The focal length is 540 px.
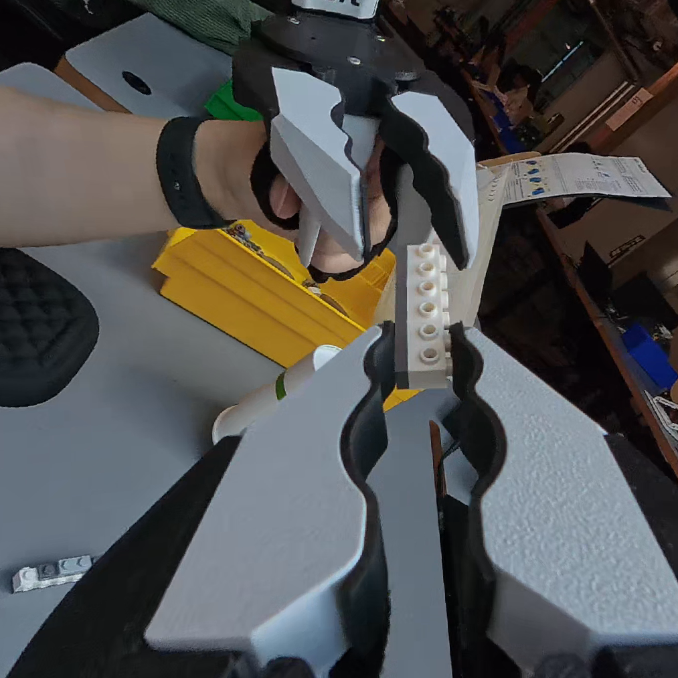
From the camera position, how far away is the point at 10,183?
1.158 ft

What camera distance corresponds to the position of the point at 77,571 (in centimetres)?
32.5

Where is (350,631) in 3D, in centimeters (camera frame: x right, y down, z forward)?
(0.2, 4.0, 7.1)

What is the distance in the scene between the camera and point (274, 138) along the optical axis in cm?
19.5

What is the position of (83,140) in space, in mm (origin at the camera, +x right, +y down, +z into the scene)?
(-139, -111, 348)

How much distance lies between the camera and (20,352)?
1.298 ft

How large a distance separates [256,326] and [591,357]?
7.377 ft

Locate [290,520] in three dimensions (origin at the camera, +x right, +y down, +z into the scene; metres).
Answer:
(-0.006, 0.027, 0.079)

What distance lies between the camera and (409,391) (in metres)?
0.620

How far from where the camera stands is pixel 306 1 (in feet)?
0.856

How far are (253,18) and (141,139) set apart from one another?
32.59 inches

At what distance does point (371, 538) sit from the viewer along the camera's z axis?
7.4 cm

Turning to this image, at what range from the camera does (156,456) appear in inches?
16.84

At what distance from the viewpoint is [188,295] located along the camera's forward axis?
0.538m
